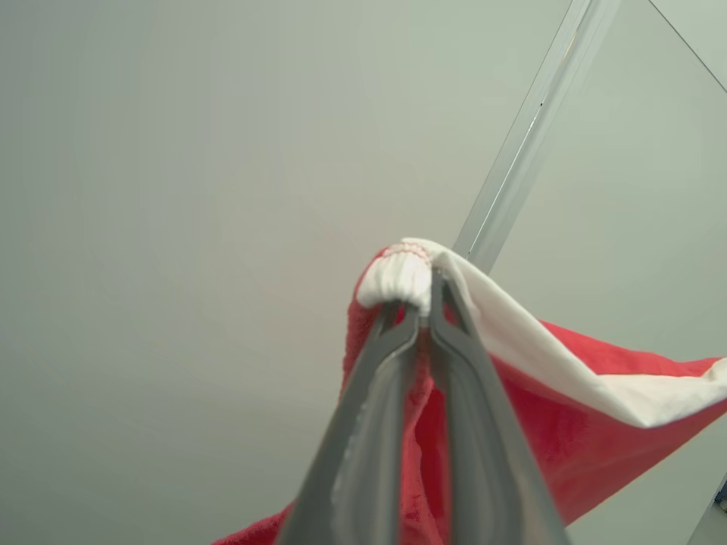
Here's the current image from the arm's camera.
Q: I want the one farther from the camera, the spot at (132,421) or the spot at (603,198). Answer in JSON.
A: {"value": "spot at (603,198)"}
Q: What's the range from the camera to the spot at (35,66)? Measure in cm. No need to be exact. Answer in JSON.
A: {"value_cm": 35}
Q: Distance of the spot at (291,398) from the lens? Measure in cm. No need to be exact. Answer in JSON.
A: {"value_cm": 49}
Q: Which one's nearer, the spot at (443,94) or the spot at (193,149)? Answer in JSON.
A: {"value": "spot at (193,149)"}
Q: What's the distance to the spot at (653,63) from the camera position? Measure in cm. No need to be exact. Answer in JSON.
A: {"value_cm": 57}
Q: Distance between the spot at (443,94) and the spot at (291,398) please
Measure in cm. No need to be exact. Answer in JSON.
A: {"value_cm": 44}
